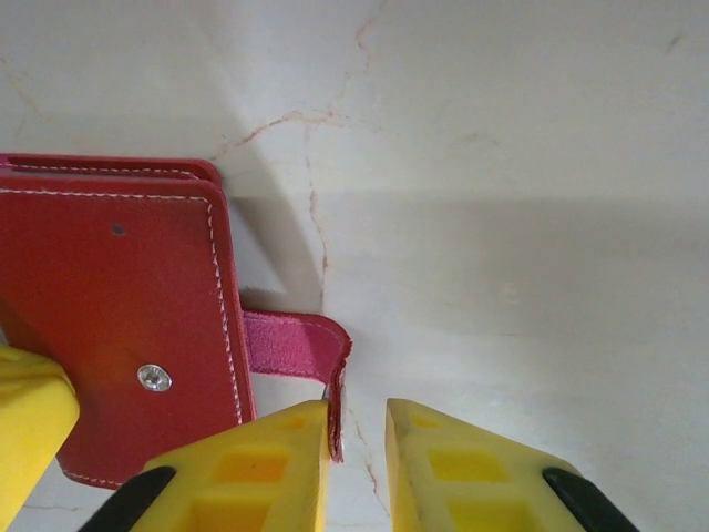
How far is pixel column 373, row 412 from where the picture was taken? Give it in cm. 12.6
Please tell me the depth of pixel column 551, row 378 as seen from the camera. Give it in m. 0.110
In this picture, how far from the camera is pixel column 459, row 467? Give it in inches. 2.8
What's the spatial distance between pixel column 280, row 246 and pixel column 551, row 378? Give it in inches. 3.0
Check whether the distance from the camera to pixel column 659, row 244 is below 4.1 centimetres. no
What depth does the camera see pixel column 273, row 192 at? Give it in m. 0.102
